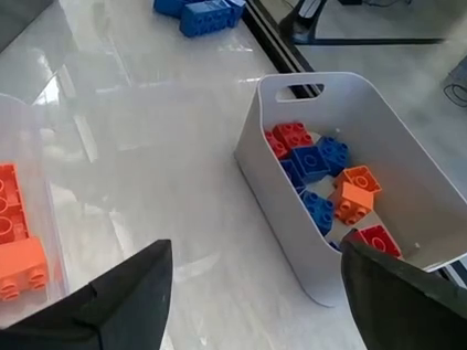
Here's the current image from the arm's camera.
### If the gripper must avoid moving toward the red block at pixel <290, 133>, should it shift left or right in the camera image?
Left.

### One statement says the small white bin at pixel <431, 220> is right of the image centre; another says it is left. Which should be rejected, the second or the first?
The second.

